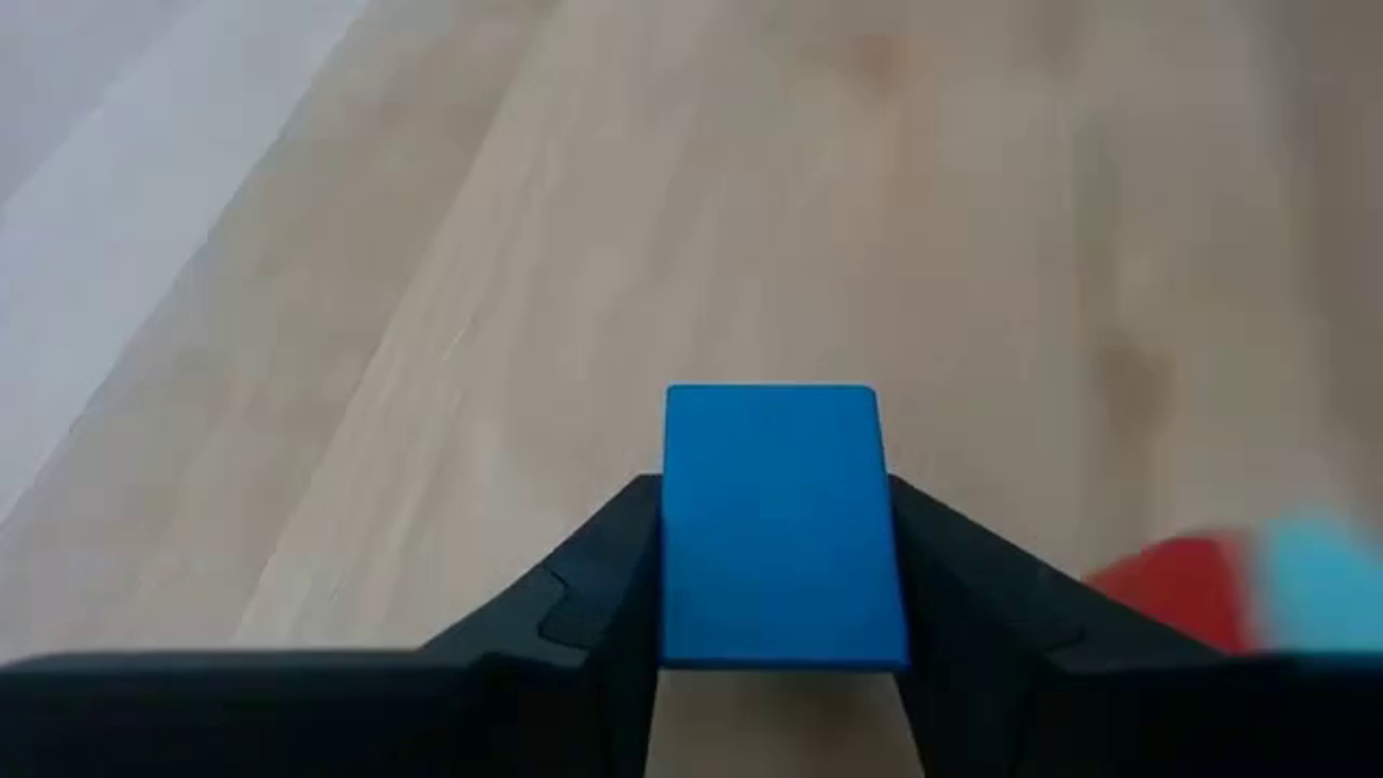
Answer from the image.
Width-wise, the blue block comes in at 29 mm.
